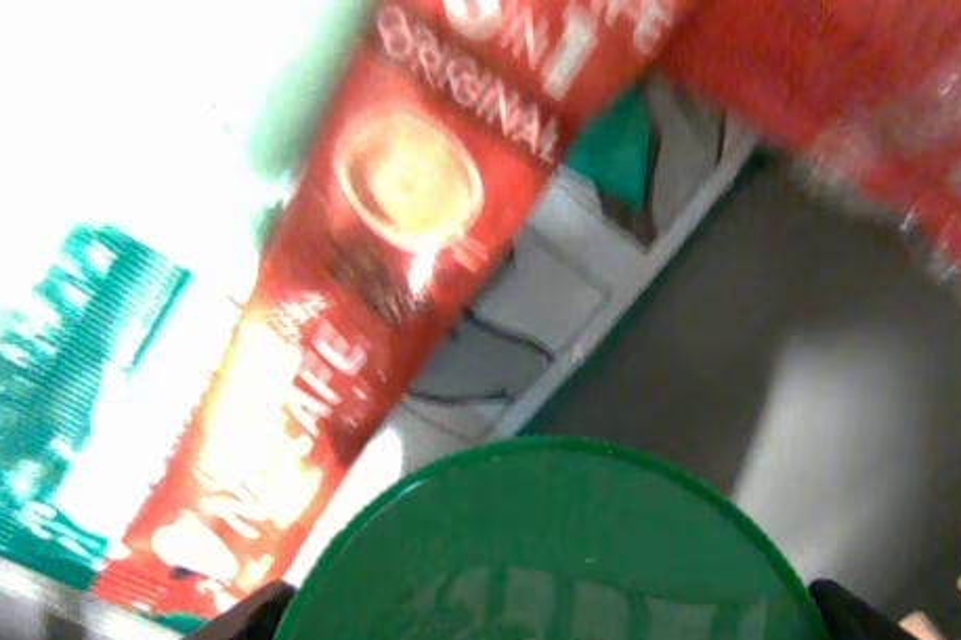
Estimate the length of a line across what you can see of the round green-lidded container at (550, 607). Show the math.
Physical size: about 5.9 cm
Edges: (296, 596), (808, 596)
Apparent size = 808 - 296 = 512 px
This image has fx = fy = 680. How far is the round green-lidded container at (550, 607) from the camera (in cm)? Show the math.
Distance = focal length * physical size / apparent size = 680 * 5.9 / 512 = 7.8 cm
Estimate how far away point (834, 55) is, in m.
0.088
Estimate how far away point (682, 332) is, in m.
0.125
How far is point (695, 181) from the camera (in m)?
0.109
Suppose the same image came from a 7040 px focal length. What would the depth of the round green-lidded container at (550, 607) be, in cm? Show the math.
Distance = focal length * physical size / apparent size = 7040 * 5.9 / 512 = 81.1 cm
